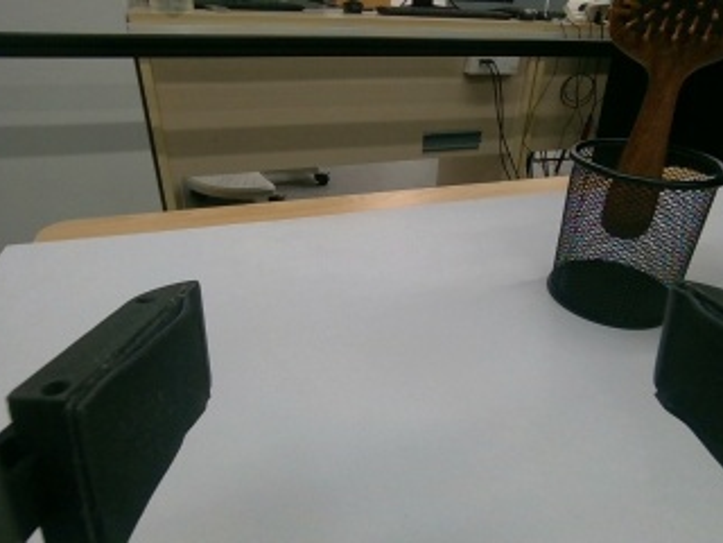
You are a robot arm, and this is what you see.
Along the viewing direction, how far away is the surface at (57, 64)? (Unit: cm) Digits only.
114.6
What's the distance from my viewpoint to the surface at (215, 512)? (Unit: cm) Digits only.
18.9
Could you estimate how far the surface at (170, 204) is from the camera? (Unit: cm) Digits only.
139.8
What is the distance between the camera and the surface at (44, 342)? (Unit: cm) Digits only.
27.5
